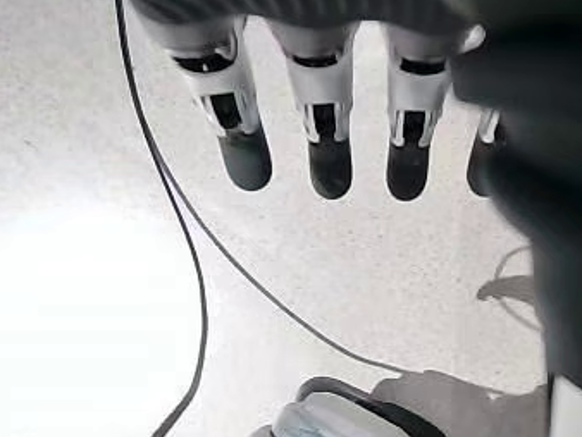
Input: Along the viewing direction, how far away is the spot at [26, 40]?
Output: 70.4 cm
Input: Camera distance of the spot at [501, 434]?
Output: 57.7 cm
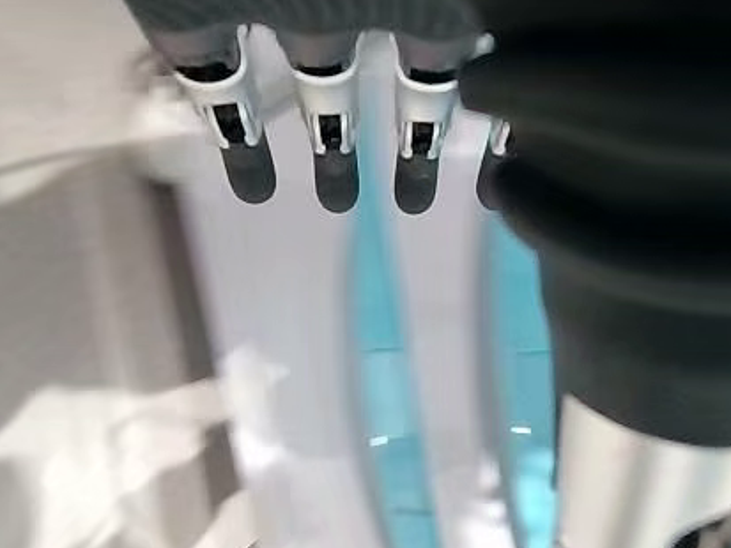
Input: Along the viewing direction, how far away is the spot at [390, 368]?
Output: 31.5 cm
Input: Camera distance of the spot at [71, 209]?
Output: 62.1 cm
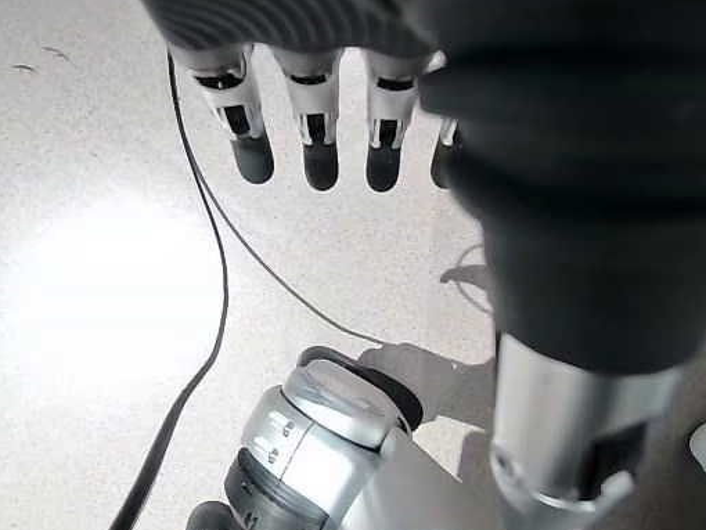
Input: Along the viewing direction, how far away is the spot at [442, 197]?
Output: 69.2 cm
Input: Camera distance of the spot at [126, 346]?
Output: 57.4 cm
